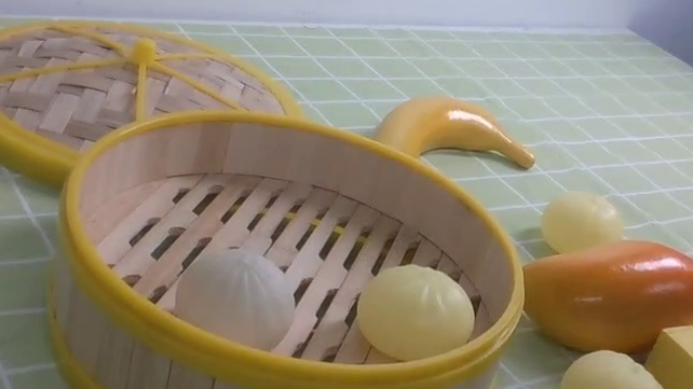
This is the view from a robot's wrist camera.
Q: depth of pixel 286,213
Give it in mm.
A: Approx. 529 millimeters.
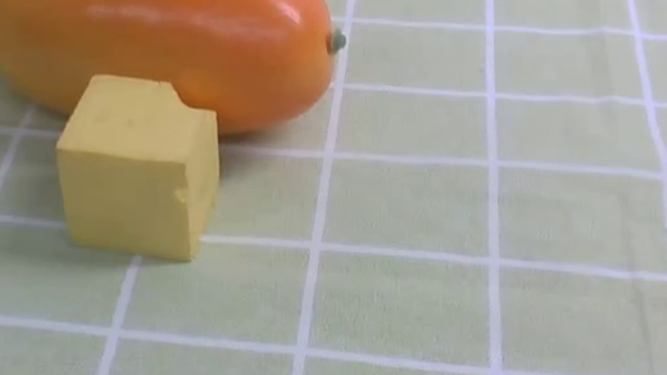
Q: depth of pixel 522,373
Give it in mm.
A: Approx. 303 millimeters.
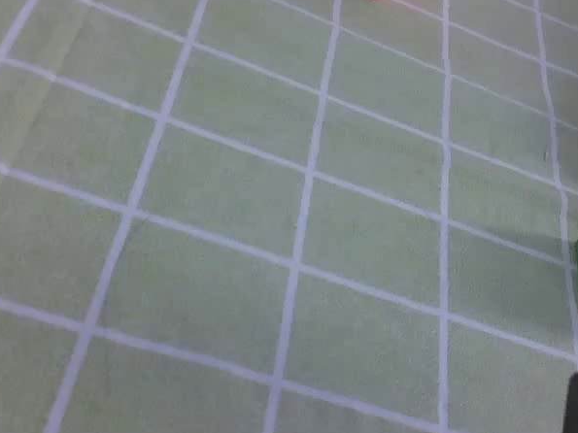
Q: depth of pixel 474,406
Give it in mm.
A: Approx. 240 millimeters.
